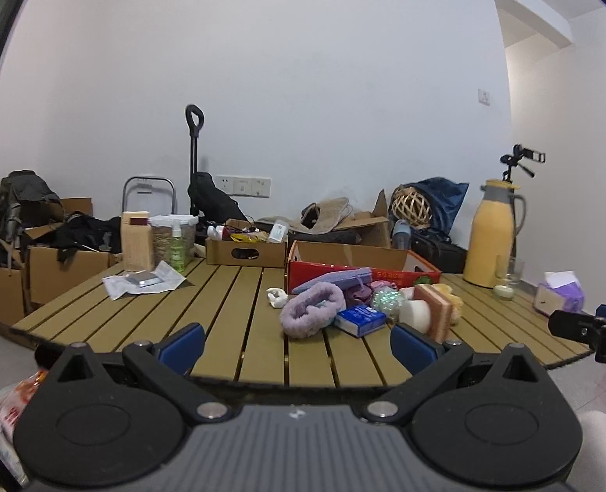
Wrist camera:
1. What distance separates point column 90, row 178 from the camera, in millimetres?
1205 millimetres
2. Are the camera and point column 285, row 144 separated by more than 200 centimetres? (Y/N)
N
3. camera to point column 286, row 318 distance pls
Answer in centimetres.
38.8 centimetres
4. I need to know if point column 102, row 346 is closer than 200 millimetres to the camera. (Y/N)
N
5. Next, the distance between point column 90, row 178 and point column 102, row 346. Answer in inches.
52.3 inches
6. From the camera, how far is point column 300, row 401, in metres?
0.296 metres
